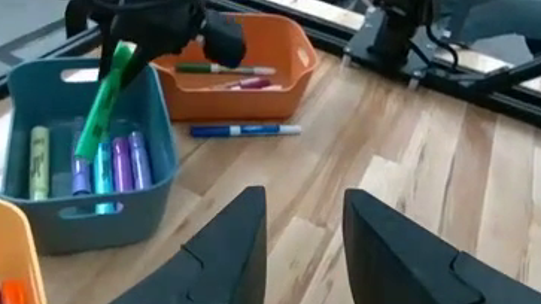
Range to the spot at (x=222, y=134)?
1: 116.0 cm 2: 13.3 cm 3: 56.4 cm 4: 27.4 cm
3
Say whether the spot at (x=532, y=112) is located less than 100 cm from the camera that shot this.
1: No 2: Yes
2
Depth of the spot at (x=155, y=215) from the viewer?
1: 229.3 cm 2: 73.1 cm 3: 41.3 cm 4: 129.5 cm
3
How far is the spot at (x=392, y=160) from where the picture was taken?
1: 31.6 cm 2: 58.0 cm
2
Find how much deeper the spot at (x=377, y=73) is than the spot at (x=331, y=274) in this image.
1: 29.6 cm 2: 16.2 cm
1
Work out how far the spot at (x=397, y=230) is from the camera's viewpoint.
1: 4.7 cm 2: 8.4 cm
2
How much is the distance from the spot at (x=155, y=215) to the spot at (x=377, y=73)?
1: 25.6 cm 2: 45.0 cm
2
